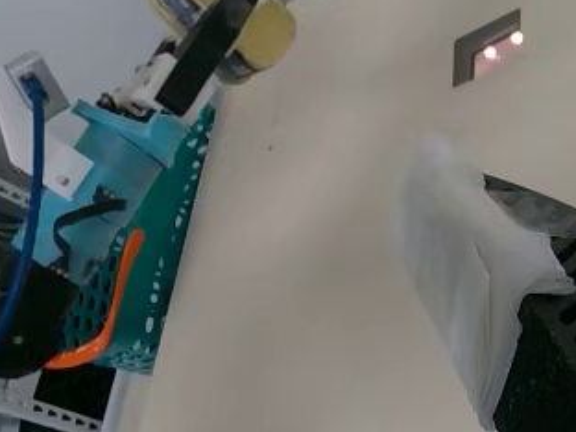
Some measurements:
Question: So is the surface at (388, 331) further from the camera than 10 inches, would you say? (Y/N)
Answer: Y

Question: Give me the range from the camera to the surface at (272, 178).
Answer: Close to 29.3 inches.

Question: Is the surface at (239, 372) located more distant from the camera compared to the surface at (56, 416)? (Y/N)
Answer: N

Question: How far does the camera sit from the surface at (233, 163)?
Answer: 32.2 inches from the camera.

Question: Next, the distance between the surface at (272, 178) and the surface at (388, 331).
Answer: Somewhere around 10.0 inches.

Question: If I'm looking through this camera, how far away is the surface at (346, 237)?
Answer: I'd estimate 24.4 inches.

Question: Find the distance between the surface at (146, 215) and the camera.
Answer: The camera is 31.8 inches from the surface at (146, 215).

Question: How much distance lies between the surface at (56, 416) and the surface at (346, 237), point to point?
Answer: About 37.5 inches, straight-line.

